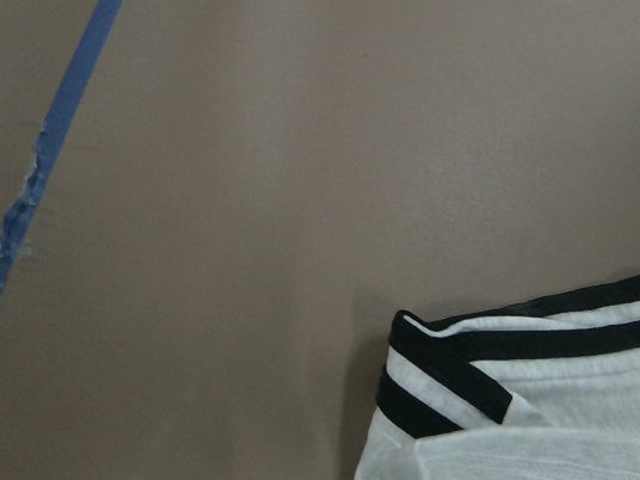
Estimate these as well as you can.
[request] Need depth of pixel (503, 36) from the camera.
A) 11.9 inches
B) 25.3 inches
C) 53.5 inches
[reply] A
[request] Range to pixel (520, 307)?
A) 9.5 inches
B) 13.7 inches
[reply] A
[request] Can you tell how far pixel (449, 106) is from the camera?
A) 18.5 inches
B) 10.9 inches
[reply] B
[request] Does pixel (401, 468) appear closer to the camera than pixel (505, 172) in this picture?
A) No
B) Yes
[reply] B
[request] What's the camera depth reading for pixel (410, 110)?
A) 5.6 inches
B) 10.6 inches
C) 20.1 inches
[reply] B
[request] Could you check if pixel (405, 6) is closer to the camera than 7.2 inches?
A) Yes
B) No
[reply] B
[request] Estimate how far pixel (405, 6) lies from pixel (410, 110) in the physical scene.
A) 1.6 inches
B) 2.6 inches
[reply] B
